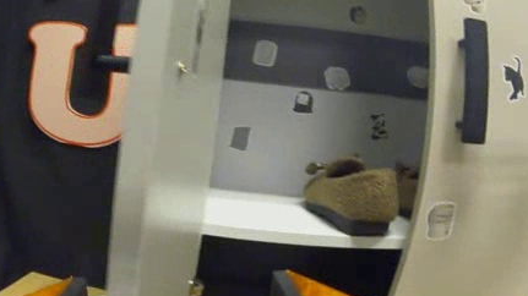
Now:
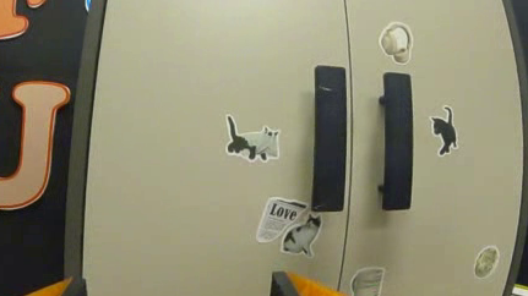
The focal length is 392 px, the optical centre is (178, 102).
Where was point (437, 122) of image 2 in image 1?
[508, 70]
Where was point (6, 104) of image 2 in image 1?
[95, 46]
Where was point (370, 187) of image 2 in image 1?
[449, 121]
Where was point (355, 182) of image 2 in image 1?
[436, 114]
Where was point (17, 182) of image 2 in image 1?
[104, 120]
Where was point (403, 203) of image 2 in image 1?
[479, 138]
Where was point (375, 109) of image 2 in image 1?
[455, 50]
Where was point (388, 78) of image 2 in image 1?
[468, 23]
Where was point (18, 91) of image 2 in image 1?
[108, 33]
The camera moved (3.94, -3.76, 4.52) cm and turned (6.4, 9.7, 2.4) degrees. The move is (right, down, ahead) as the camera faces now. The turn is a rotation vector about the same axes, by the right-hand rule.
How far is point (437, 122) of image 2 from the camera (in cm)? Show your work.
Same point in image 1: (508, 70)
Lens distortion: too large to triangulate
Depth ≈ 35.0 cm
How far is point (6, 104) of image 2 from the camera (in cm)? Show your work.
Same point in image 1: (95, 46)
Lens distortion: too large to triangulate
Depth ≈ 82.8 cm
